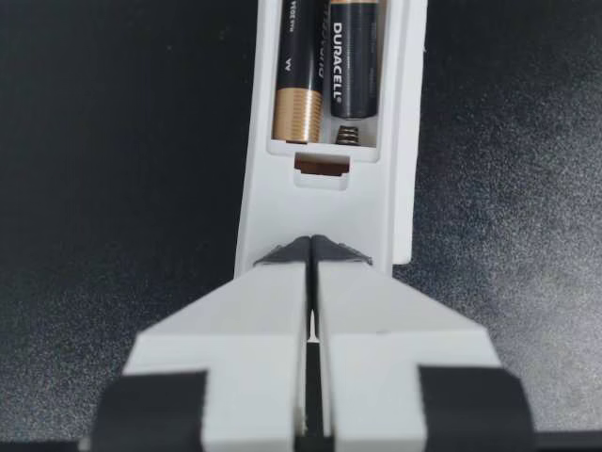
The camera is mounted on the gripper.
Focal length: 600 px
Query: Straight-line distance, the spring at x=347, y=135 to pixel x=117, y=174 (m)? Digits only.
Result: 0.075
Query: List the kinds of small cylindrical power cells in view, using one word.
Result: Batteries
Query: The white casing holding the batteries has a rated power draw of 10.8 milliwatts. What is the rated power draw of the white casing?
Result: The white casing has a rated power draw of 10.8 milliwatts.
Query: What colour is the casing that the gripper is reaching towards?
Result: White
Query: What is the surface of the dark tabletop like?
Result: It has a fine, speckled, grainy texture.
